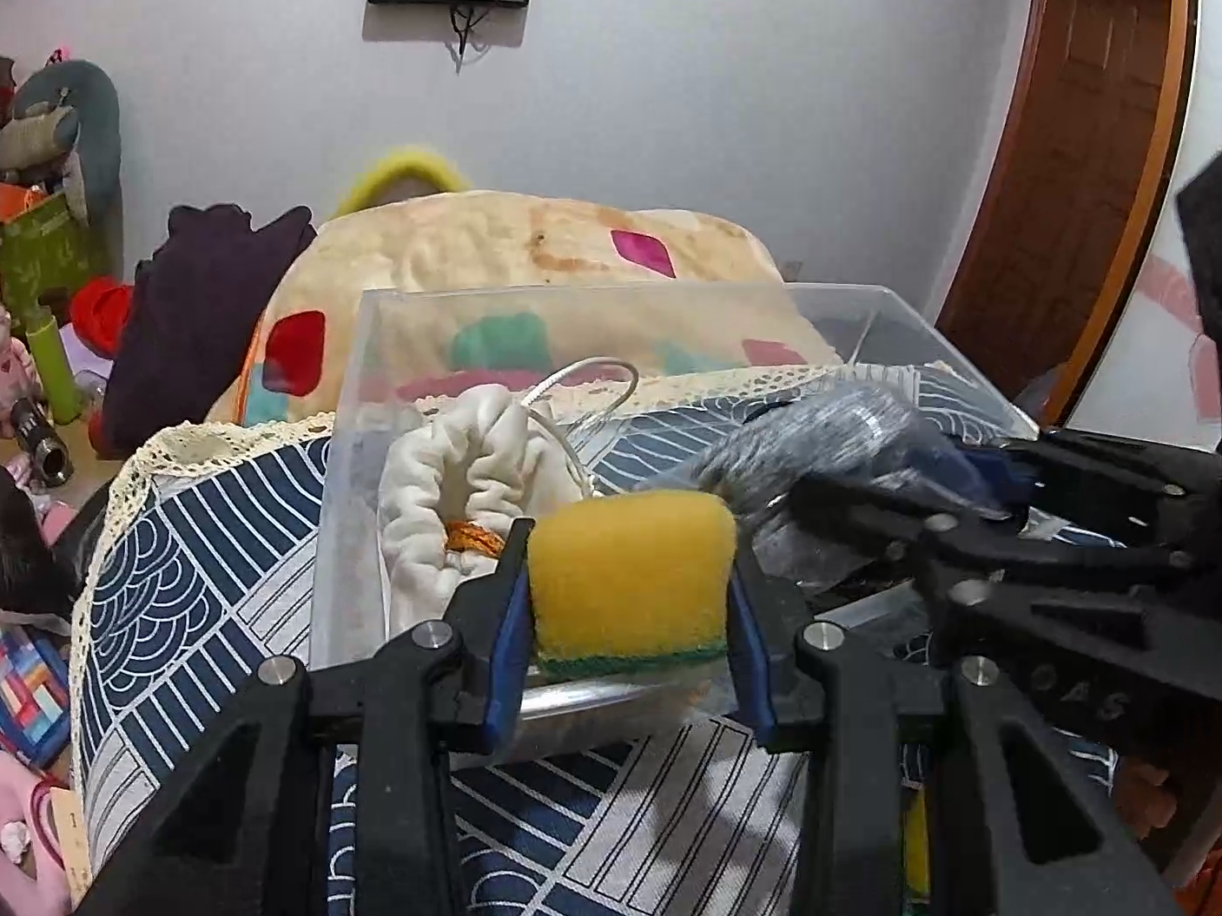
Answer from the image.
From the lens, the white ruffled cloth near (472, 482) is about 0.128 metres away.
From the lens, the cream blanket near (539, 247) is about 0.635 metres away.
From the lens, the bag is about 0.144 metres away.
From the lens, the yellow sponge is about 0.096 metres away.
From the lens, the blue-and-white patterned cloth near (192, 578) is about 0.154 metres away.
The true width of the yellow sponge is 0.038 metres.
